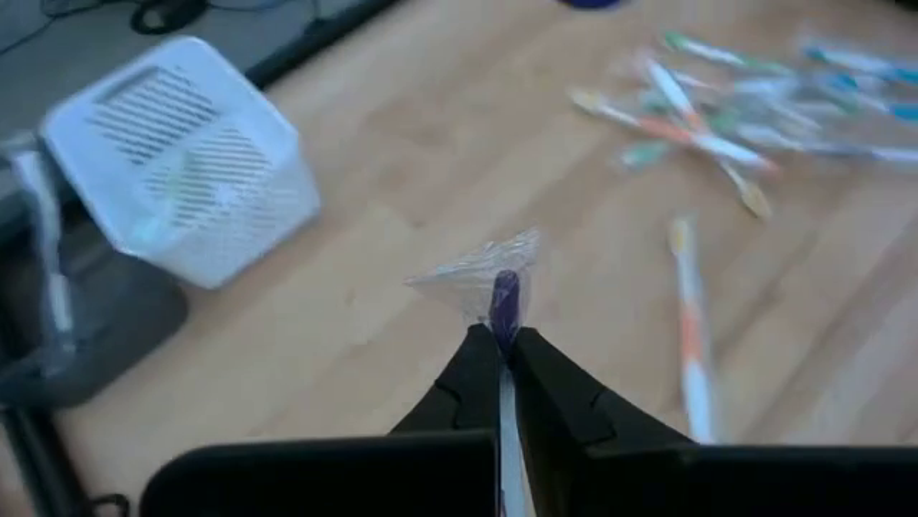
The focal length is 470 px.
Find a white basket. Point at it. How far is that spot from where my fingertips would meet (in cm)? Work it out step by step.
Where the fingertips would meet: at (505, 344), depth ≈ 11.0 cm
White basket: at (174, 145), depth ≈ 46.1 cm
Forward = object depth − fingertip depth = 46.1 − 11.0 = 35.1 cm
Right of the fingertips ≈ -29.9 cm
Down from the fingertips ≈ -13.7 cm
Distance = √(forward² + right² + down²) = √(35.1² + (-29.9)² + (-13.7)²) = 48.1 cm
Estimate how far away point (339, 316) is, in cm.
37.8
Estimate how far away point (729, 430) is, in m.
0.310
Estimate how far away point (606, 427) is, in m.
0.062
